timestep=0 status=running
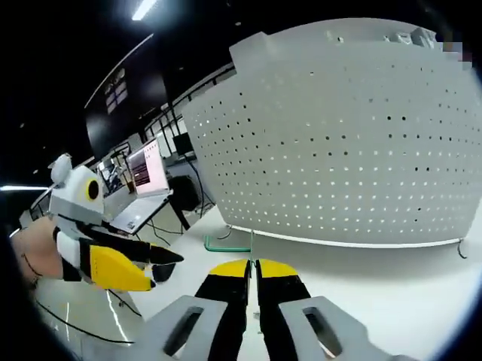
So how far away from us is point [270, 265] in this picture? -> 3.7 inches
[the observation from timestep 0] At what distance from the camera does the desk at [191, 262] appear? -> 14.9 inches
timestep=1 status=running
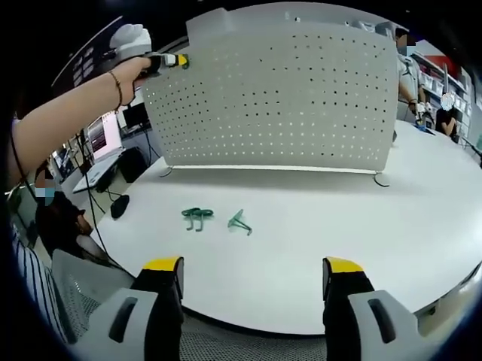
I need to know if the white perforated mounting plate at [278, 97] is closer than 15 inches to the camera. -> yes
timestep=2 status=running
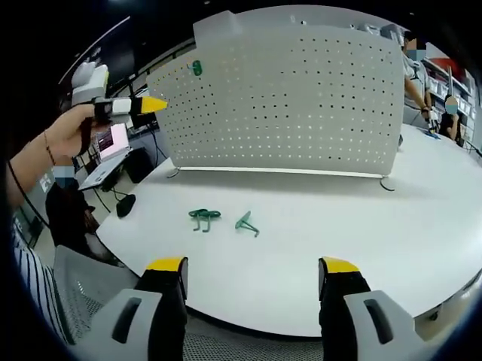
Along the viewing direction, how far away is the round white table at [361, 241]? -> 8.5 inches
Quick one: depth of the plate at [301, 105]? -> 12.0 inches
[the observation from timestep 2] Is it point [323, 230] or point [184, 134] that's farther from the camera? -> point [184, 134]
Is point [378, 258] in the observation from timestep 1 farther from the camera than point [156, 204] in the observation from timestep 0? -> no
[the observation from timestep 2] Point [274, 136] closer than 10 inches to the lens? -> no
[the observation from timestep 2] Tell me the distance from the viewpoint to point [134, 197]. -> 17.4 inches
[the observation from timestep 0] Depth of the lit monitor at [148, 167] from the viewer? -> 24.3 inches
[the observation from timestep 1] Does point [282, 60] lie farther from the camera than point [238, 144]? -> no
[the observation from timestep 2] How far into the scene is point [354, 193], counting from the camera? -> 12.2 inches
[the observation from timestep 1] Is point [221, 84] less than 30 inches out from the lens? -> yes
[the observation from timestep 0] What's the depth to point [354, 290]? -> 7.3 inches
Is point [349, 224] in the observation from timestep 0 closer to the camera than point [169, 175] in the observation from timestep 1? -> yes
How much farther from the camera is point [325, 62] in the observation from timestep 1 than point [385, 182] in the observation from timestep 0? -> 1.6 inches
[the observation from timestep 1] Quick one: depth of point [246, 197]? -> 14.0 inches
